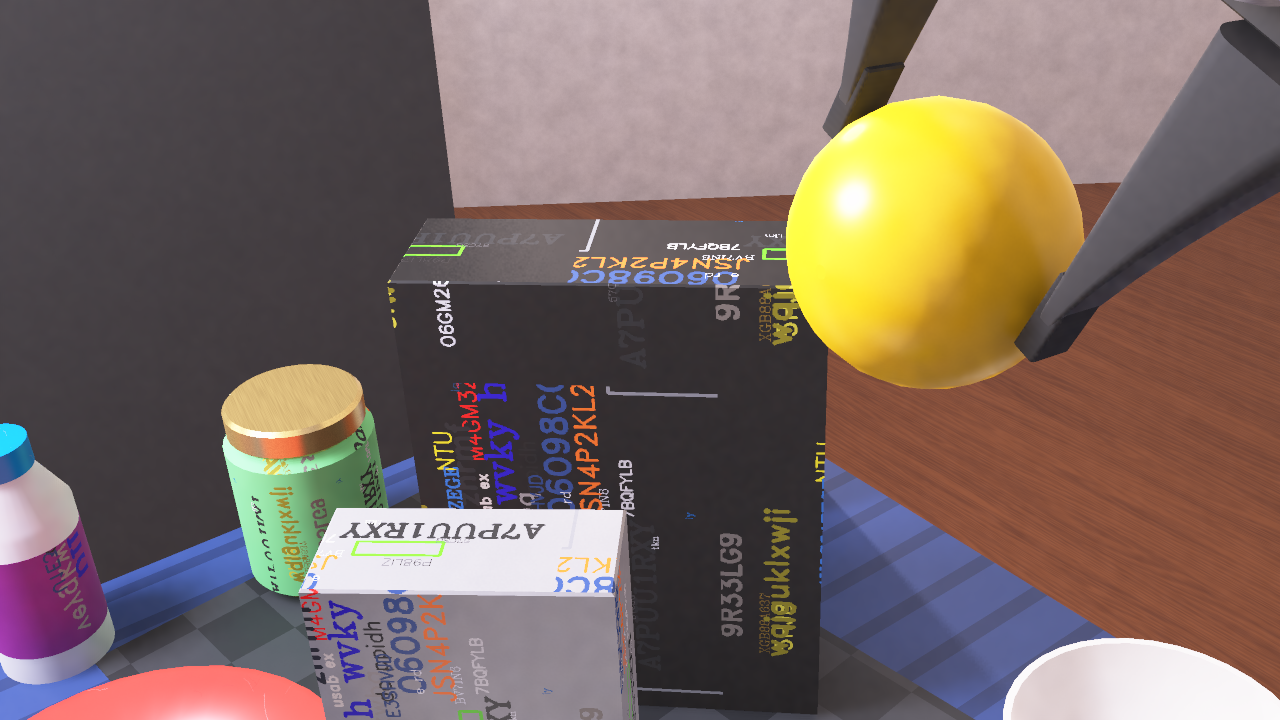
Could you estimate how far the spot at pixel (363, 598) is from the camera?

Its depth is about 36.7 cm.

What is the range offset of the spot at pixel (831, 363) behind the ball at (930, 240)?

The spot at pixel (831, 363) is 240.8 cm farther back.

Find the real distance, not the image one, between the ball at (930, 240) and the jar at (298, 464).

roughly 40.9 cm

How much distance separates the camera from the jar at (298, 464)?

Around 61.7 cm.

